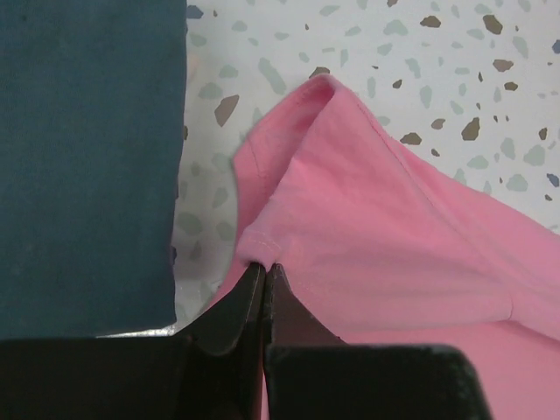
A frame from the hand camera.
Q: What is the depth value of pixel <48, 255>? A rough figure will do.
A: Pixel <48, 255> sits about 0.15 metres away.
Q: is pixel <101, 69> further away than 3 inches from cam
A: yes
